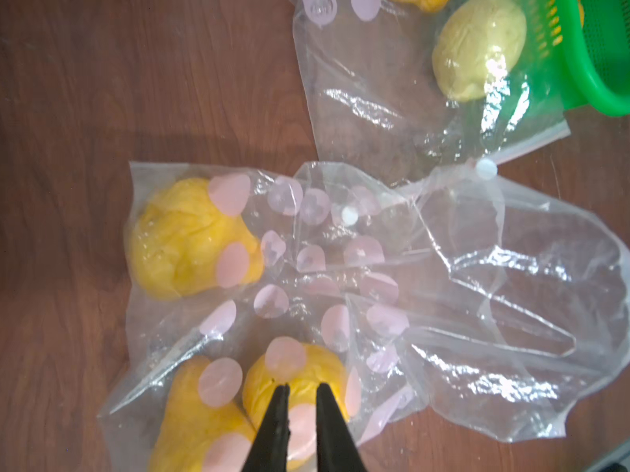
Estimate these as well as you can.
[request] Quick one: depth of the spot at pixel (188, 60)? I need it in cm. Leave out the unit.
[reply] 19.6
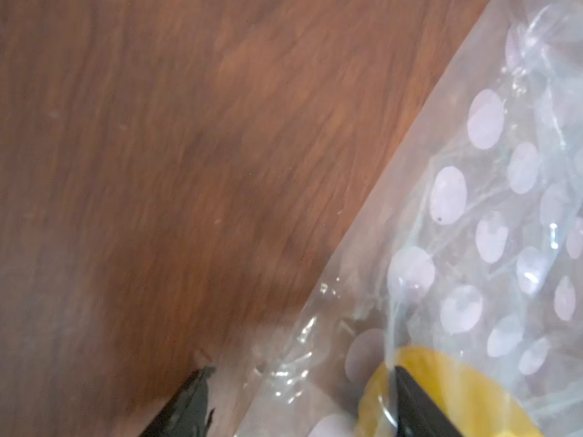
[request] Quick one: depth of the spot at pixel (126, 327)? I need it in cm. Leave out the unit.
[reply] 9.0
